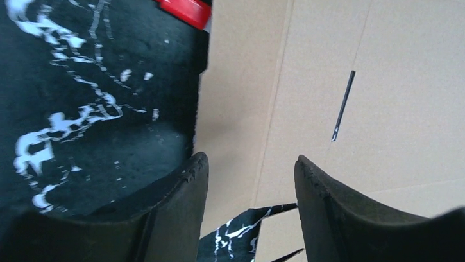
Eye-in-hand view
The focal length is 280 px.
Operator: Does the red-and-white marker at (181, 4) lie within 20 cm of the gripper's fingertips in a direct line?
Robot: Yes
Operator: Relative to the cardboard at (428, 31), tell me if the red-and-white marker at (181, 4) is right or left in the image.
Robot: Left
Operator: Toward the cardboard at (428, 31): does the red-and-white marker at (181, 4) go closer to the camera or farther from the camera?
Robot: Farther
